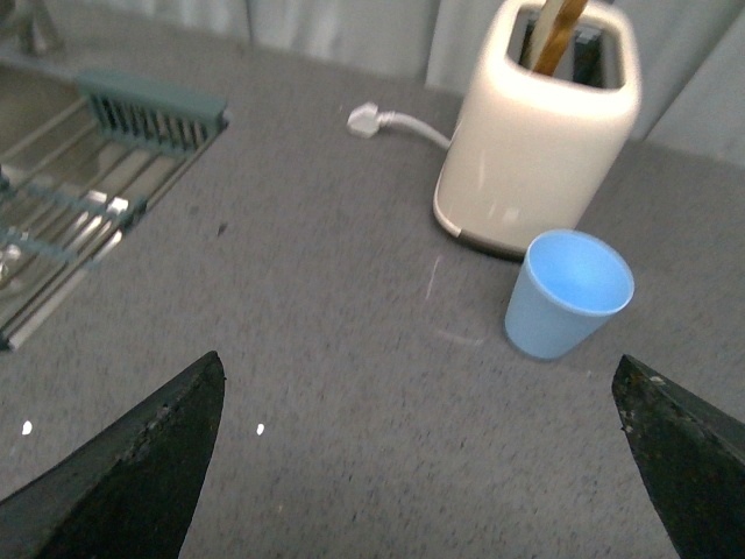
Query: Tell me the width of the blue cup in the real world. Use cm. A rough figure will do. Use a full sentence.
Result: Width-wise, the blue cup comes in at 7 cm.
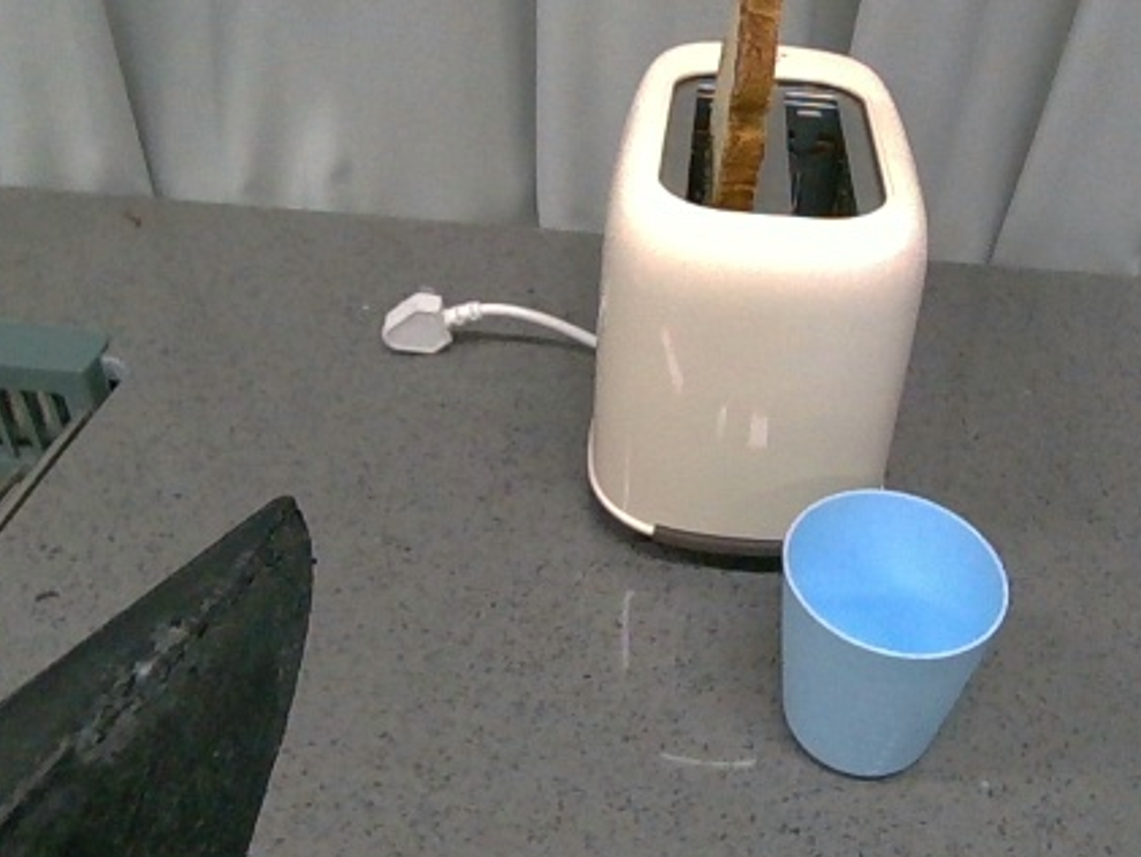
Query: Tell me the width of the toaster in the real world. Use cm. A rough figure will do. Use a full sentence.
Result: Width-wise, the toaster comes in at 12 cm.
